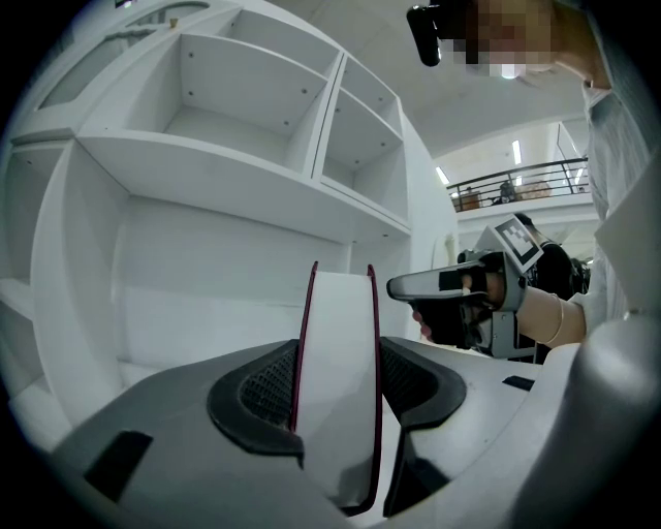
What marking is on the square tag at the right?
It has a blocky black-and-white pattern inside a white border.

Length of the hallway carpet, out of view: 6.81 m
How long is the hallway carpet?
6.81 m

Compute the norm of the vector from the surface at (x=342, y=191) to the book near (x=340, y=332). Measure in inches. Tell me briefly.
Straight line: 9.1 inches.

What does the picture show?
A gripper holds a white item with dark red edges in front of white shelving, while a person on the right holds another handheld device.

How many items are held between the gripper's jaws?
Just one.

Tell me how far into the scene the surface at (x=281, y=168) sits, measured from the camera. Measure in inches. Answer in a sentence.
I'd estimate 7.6 inches.

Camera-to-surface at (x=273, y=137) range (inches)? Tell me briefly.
15.8 inches.

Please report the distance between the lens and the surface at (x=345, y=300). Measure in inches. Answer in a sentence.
The depth is 3.9 inches.

